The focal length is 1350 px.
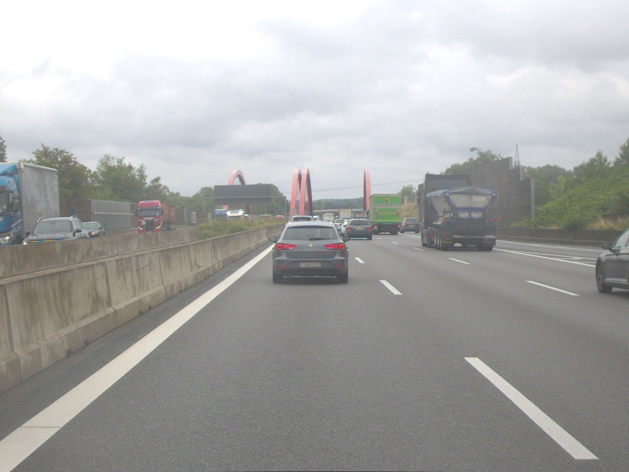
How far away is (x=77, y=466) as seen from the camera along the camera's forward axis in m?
8.03

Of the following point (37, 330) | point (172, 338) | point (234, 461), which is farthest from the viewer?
point (172, 338)

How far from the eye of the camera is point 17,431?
922 cm

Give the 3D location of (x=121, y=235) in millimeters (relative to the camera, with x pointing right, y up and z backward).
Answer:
(-6522, 20, -45482)

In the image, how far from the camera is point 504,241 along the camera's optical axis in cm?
6079

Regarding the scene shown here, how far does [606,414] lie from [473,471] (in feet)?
8.73

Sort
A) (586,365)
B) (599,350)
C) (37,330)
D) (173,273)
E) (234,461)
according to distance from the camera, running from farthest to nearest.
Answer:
1. (173,273)
2. (599,350)
3. (586,365)
4. (37,330)
5. (234,461)

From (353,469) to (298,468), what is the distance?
1.07 ft

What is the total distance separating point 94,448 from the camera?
28.1 ft

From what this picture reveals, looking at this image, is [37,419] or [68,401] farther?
[68,401]

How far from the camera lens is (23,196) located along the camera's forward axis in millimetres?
56313

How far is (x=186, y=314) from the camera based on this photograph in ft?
66.6

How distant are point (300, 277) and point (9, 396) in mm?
17939

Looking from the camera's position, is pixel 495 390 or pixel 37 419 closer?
pixel 37 419

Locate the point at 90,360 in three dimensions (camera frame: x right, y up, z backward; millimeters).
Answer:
(-2302, -1269, -13870)

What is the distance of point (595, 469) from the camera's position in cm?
808

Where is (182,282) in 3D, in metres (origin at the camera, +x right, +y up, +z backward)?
(-2.43, -0.84, -24.88)

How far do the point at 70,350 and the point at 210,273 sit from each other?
56.2 feet

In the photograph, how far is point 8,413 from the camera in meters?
10.1

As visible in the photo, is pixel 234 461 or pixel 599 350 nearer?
pixel 234 461

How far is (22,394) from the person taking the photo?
11195mm

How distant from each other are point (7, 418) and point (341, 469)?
308 centimetres

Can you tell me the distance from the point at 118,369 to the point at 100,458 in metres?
4.80
